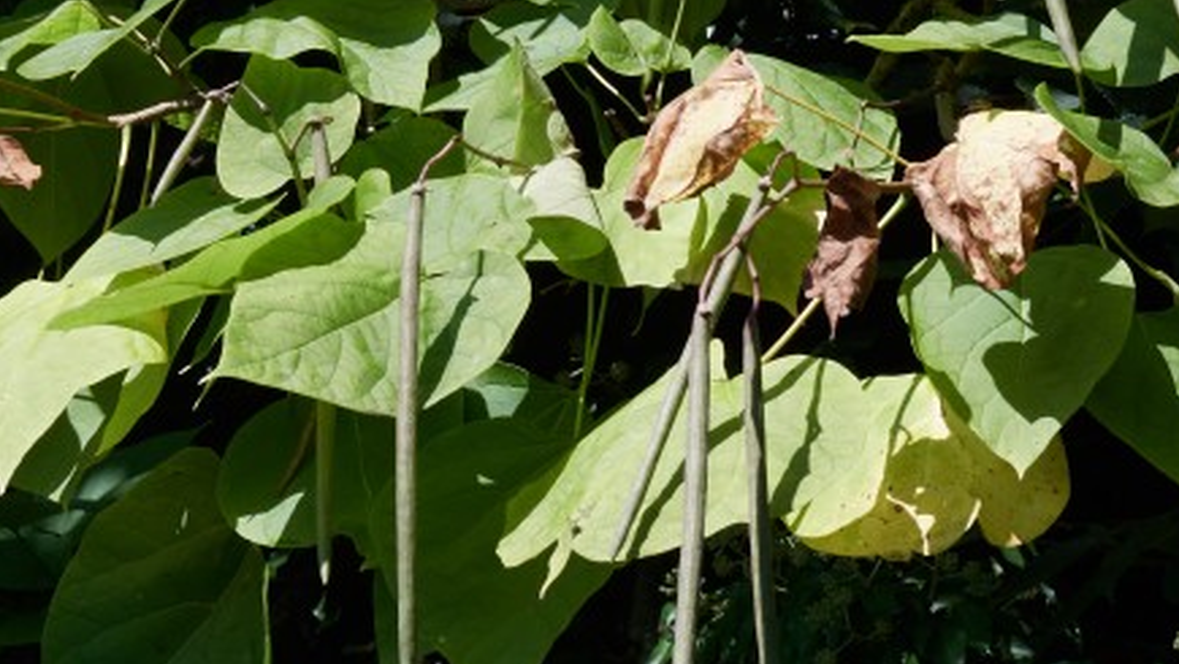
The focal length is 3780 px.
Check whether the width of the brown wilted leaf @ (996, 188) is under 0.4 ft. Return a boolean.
True
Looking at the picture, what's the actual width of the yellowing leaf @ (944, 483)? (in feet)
0.4 ft
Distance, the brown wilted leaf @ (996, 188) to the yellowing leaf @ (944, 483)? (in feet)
0.7 ft
